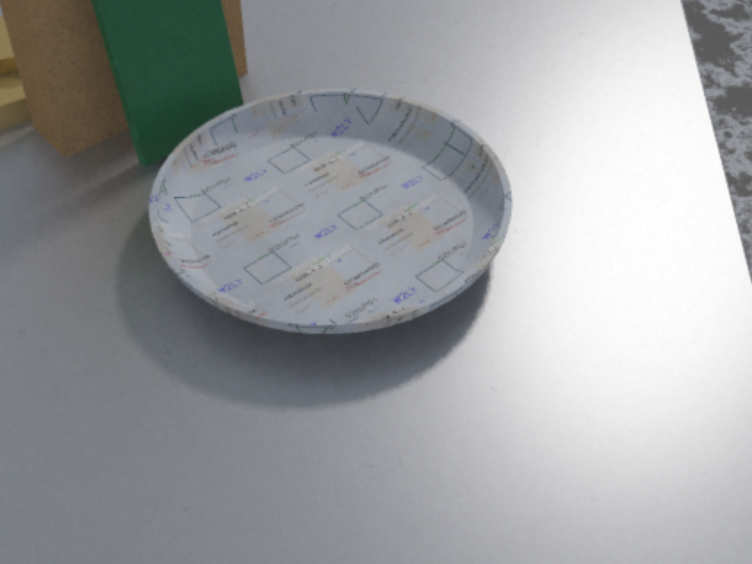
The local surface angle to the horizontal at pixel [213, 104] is 79 deg.
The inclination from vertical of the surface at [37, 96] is 0 deg.
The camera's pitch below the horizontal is 45 deg.
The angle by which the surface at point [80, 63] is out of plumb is 0 deg.
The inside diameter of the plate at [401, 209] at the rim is 15.7 centimetres.
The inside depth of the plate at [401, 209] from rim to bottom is 1.6 centimetres.
